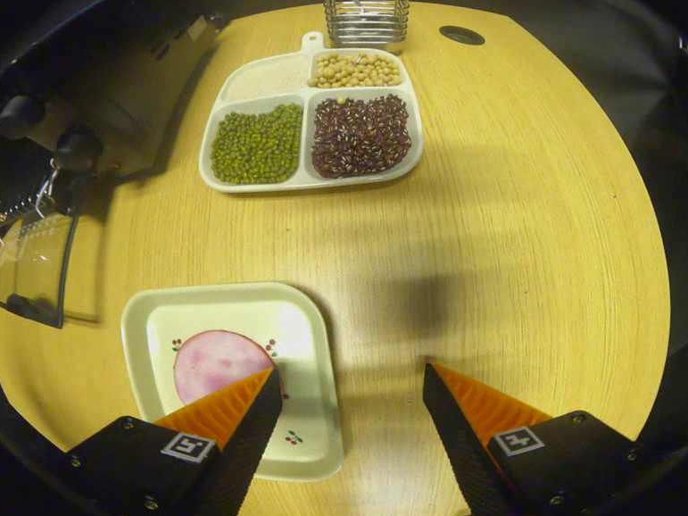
Find the distance between the divided bean tray @ [312, 129] and the camera. Reply in plain English.
Answer:
The scene depth at the divided bean tray @ [312, 129] is 175 mm.
Tell me the distance from the viewpoint to the square plate @ [308, 356]. Reply in plain English.
Answer:
Judging by eye, the square plate @ [308, 356] is 159 mm from the camera.
What is the distance between the camera and point [418, 310]? Reply in plain English.
Answer:
In this image, the depth of point [418, 310] is roughly 161 mm.
Guess how far point [441, 301] is from the lens. Reply in plain English.
Answer:
The distance between the lens and point [441, 301] is 161 mm.
